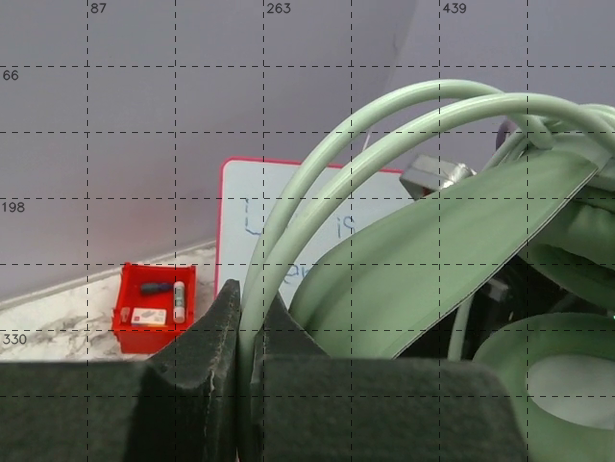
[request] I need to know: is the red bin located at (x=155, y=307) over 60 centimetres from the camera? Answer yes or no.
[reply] Yes
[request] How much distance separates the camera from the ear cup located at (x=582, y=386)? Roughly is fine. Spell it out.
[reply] Nineteen centimetres
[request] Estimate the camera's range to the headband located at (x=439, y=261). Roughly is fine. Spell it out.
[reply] Eleven centimetres
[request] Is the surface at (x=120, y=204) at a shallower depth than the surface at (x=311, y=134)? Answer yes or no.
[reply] Yes
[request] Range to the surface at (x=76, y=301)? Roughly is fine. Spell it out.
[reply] Sixty-nine centimetres
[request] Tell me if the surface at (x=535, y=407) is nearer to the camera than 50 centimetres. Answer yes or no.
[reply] Yes
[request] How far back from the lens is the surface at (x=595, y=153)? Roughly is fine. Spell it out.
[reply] Thirteen centimetres
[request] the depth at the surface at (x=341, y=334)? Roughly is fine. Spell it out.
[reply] Eleven centimetres
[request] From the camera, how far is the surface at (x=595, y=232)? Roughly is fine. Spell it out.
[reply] Sixteen centimetres
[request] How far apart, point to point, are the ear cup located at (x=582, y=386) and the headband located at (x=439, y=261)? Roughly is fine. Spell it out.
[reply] Thirteen centimetres
